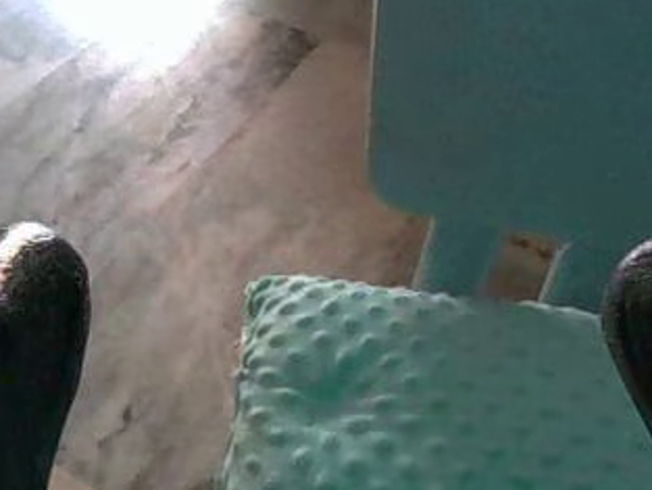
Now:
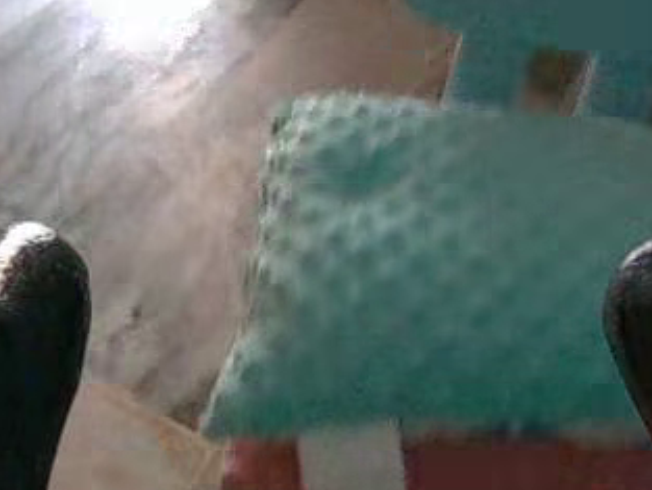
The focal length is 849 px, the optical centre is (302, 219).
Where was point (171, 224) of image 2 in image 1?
[162, 318]
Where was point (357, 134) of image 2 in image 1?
[325, 338]
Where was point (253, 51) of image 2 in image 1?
[245, 126]
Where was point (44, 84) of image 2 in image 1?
[38, 167]
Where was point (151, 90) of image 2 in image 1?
[143, 172]
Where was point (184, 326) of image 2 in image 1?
[173, 429]
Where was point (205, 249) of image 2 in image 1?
[195, 344]
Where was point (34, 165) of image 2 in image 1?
hidden
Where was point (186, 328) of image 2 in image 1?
[175, 431]
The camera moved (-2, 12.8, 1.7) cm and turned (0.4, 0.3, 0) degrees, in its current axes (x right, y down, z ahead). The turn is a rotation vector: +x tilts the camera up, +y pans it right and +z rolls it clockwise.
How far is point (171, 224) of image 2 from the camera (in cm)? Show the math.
Same point in image 1: (162, 318)
Lens distortion: small
With the camera's turn undone = (162, 318) rotated by (-0.4, -0.3, 0) degrees = (157, 324)
Shift in y = 324 - 224 = 100 px
Pixels from centre = 324 - 219 = 105 px
Depth = (focal length * move down - pixels from centre * move ahead) / shift = (849 * 12.8 - 105 * 1.7) / 100 = (10867.2 - 178.5) / 100 = 10688.7 / 100 = 106.9 cm
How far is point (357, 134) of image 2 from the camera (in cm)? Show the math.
Same point in image 1: (325, 338)
Lens distortion: small
With the camera's turn undone = (325, 338) rotated by (-0.4, -0.3, 0) degrees = (321, 344)
Shift in y = 344 - 134 = 210 px
Pixels from centre = 344 - 219 = 125 px
Depth = (focal length * move down - pixels from centre * move ahead) / shift = (849 * 12.8 - 125 * 1.7) / 210 = (10867.2 - 212.5) / 210 = 10654.7 / 210 = 50.7 cm
